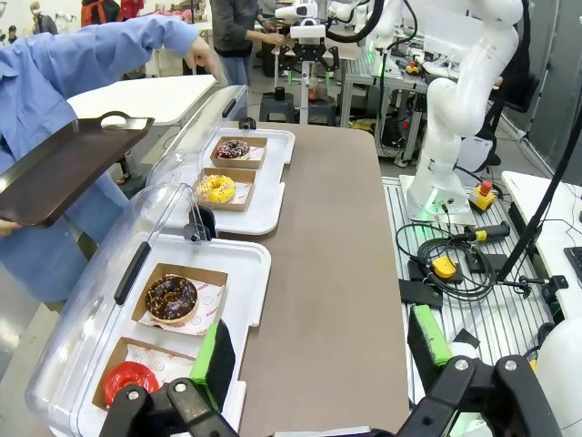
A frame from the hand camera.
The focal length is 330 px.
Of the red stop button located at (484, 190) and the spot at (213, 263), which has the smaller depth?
spot at (213, 263)
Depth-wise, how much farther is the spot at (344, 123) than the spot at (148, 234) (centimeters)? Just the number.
183.0
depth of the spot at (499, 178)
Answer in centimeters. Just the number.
245.6
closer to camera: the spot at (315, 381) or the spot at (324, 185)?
spot at (315, 381)
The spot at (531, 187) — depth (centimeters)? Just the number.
100.6
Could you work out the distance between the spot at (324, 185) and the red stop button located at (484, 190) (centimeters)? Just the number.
59.1
